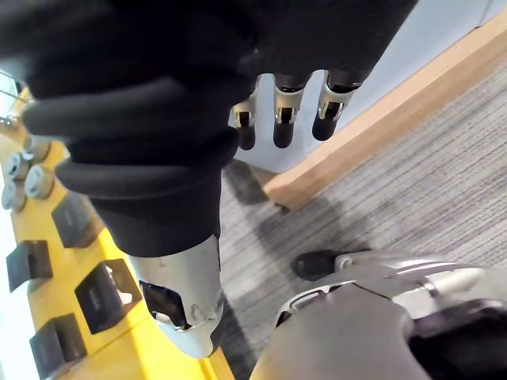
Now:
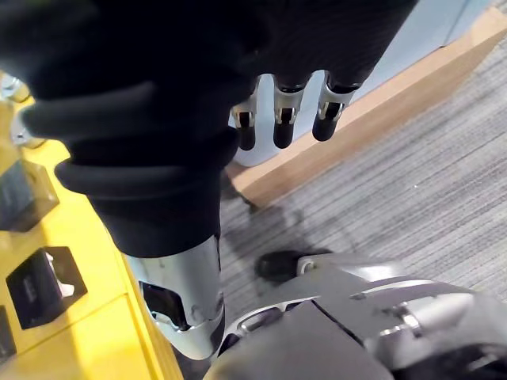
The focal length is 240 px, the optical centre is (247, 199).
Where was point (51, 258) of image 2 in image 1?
[111, 270]
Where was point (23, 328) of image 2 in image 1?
[92, 332]
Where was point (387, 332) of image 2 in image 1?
moved
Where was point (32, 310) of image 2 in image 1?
[99, 317]
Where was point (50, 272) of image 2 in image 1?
[110, 283]
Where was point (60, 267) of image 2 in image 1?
[118, 278]
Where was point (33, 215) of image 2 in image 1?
[91, 233]
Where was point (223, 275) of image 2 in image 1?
[262, 276]
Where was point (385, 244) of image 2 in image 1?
[428, 238]
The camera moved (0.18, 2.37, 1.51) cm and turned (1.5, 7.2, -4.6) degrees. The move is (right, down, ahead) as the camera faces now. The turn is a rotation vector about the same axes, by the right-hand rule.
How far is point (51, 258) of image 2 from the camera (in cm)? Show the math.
Same point in image 1: (111, 270)
Lens distortion: small
With the camera's turn undone = (111, 270) rotated by (-1.5, -7.2, 4.6) degrees = (60, 270)
Parallax in y = 270 - 258 = 12 px
Pixels from centre = 270 - 199 = 71 px
Depth = (focal length · move down - pixels from centre · move ahead) / parallax = (240 · 2.37 - 71 · 1.51) / 12 = (568.8 - 107.21) / 12 = 461.59 / 12 = 38.5 cm
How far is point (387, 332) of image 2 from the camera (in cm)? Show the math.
Same point in image 1: it moved, so can't triangulate
Depth ≈ 9.9 cm
